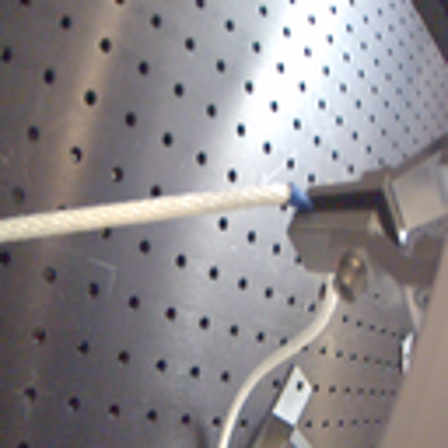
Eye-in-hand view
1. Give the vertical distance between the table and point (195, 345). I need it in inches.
0.0 in
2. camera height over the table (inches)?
7.6 in
